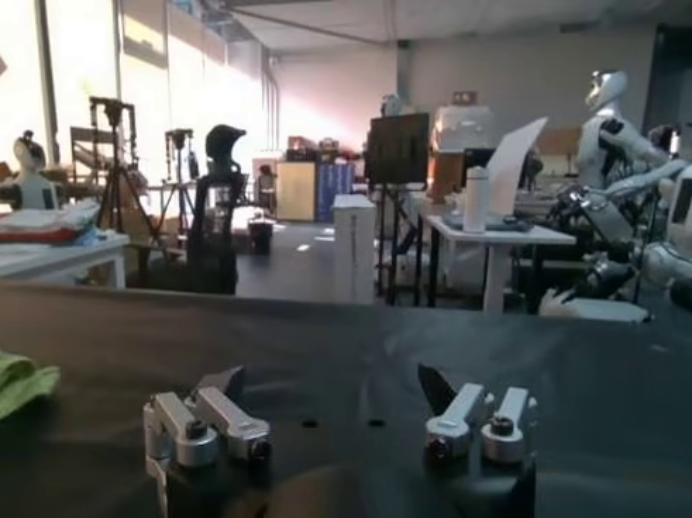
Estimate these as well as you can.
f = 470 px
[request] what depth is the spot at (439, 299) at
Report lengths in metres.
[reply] 3.605 metres
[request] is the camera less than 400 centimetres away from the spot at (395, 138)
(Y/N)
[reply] Y
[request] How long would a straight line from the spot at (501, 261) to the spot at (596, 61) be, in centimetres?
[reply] 706.6 centimetres
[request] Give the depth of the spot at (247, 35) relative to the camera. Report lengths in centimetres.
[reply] 699.7 centimetres
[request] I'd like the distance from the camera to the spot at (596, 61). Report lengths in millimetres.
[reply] 7119 millimetres
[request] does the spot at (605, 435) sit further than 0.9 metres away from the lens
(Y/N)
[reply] N
